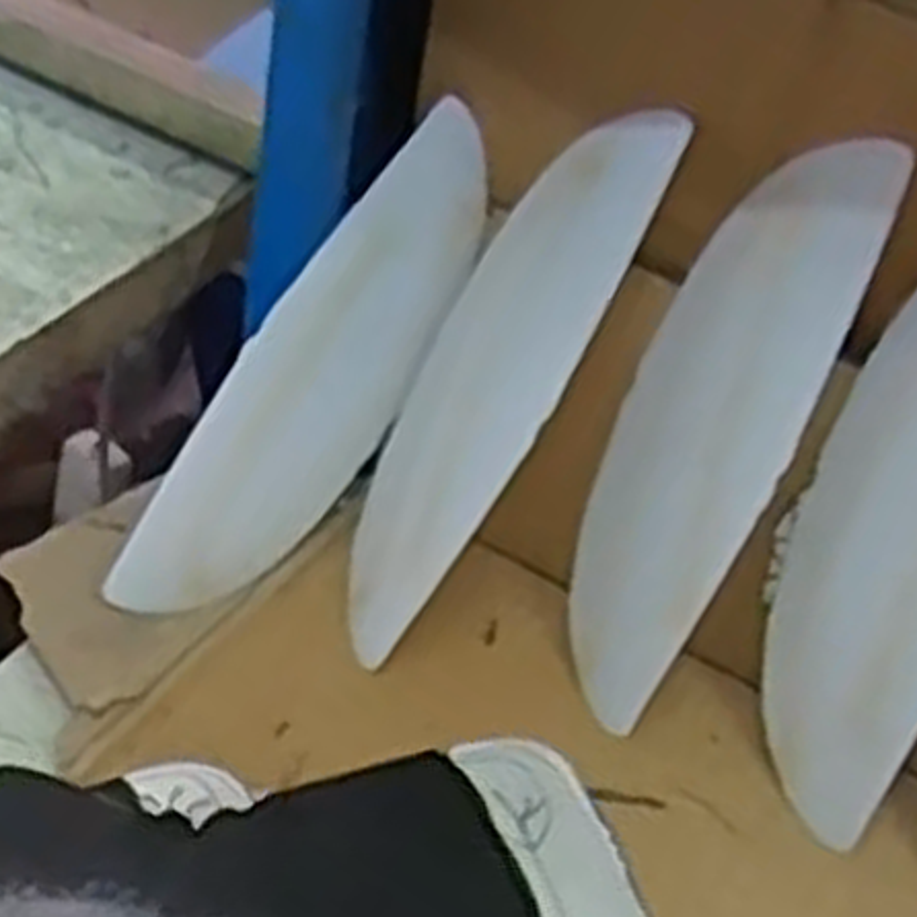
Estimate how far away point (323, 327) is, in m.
0.614
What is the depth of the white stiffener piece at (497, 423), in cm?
61.0
